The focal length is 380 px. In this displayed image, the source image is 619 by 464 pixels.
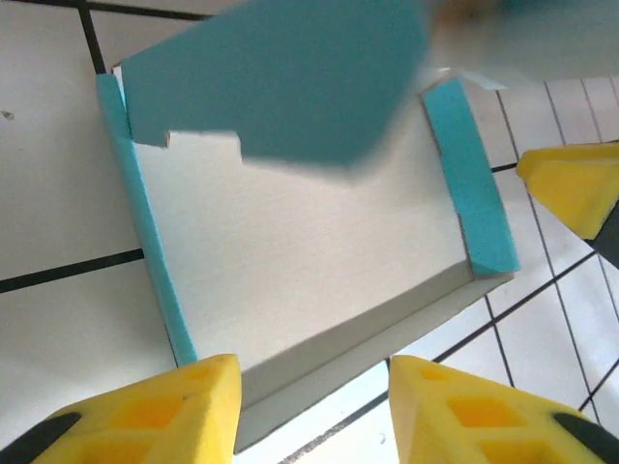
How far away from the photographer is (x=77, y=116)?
14.0cm

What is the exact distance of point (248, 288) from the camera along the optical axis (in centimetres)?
16.5

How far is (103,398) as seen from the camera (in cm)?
6.9

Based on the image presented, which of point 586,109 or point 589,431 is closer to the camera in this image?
point 589,431

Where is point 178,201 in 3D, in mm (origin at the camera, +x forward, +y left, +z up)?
(155, 52, 13)

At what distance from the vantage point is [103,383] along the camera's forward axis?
0.425 ft

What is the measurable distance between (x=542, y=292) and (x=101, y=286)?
307mm

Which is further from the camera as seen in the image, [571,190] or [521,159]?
[521,159]

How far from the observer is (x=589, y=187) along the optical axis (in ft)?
0.514

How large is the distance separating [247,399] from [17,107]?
13.6 cm

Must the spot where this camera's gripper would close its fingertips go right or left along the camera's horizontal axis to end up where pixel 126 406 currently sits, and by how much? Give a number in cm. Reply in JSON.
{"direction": "left", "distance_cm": 3.4}

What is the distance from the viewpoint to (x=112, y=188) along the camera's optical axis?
5.61 inches

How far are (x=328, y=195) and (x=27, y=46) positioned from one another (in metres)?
0.136

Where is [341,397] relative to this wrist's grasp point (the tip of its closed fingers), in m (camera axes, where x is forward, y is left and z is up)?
(0.087, -0.015, -0.043)

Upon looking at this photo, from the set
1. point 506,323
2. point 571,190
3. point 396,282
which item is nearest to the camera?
point 571,190

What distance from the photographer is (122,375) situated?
133mm

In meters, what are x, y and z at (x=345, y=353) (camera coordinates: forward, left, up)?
(0.187, -0.019, -0.058)

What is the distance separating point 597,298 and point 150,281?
1.283 feet

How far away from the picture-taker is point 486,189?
0.242 metres

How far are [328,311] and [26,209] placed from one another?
128 millimetres

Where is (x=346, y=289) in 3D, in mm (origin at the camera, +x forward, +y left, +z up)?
(194, -20, -28)

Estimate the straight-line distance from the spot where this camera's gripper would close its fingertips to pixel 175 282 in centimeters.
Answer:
7.8

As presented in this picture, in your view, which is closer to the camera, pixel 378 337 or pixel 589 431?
pixel 589 431

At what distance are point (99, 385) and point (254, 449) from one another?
2.61 inches

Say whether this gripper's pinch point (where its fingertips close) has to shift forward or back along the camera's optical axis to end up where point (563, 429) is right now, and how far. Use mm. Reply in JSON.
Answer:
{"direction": "back", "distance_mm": 35}

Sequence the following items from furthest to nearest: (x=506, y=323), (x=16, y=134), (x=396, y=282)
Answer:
(x=506, y=323) → (x=396, y=282) → (x=16, y=134)

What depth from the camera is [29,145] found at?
0.427 ft
